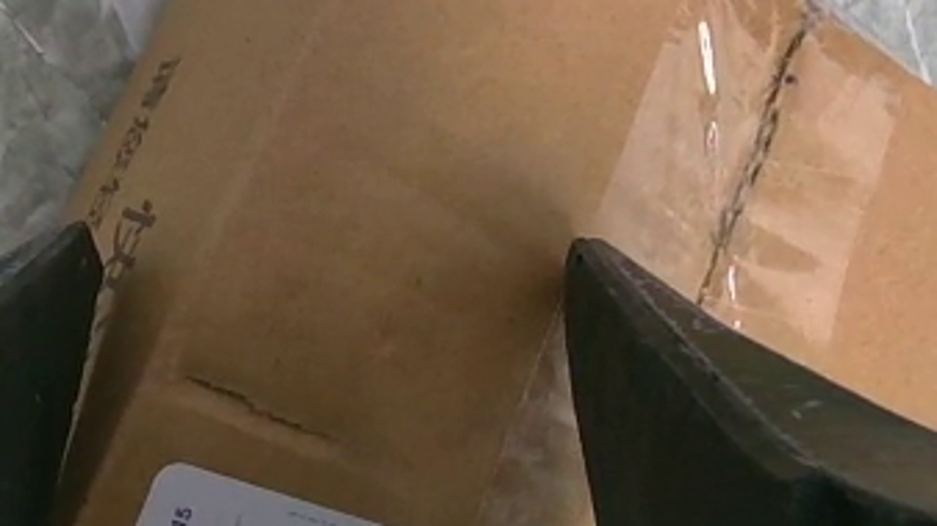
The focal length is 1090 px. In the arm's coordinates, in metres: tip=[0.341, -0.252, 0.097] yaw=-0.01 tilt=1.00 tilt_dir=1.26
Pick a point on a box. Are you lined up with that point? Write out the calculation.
Box: pixel (428, 123)
Where the gripper would land, going straight down: (324, 257)
Offset right in the image ≈ 0.009 m
Offset up in the image ≈ 0.019 m
Image right, in the arm's axes = (cos(yaw), sin(yaw)) = (cos(-0.01), sin(-0.01)) = (1.000, -0.010)
Image up, in the arm's axes = (-sin(yaw), cos(yaw)) = (0.010, 1.000)
Move = offset right × image right + offset up × image up = 0.009 × (1.000, -0.010) + 0.019 × (0.010, 1.000) = (0.009, 0.019) m
New position = tip + move = (0.341, -0.252) + (0.009, 0.019) = (0.350, -0.233) m
Distance to move = √(0.009² + 0.019²) = 0.021 m
Lined up (within 0.02 m)? 0.021 ≥ 0.02, so no
